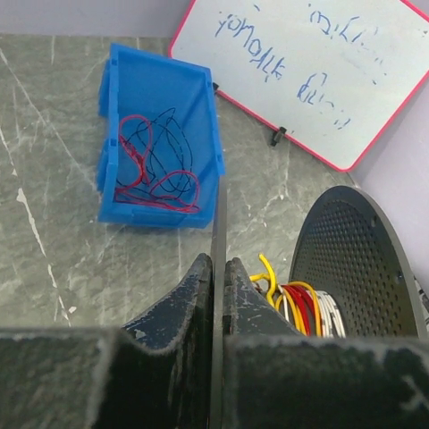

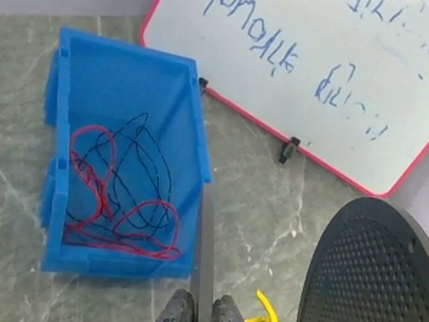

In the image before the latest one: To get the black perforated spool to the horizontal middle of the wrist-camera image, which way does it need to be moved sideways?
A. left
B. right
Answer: A. left
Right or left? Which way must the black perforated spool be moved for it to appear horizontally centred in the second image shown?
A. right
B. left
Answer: B. left
